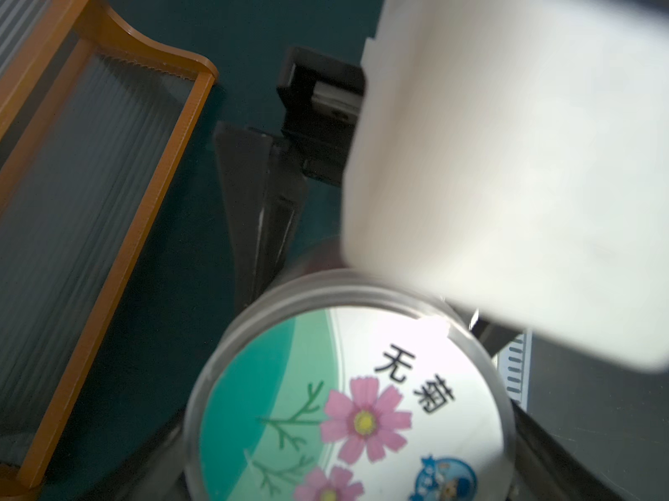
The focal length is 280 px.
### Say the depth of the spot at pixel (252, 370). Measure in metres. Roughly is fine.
About 0.07 m from the camera.

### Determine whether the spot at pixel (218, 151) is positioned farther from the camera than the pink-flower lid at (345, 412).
yes

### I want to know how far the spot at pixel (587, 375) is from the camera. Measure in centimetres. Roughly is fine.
34 cm from the camera.

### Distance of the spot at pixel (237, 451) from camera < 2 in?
no

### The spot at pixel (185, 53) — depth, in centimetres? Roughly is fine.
Approximately 38 cm.

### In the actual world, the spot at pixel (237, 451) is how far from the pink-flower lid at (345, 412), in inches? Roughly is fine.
Best guess: 1 in.

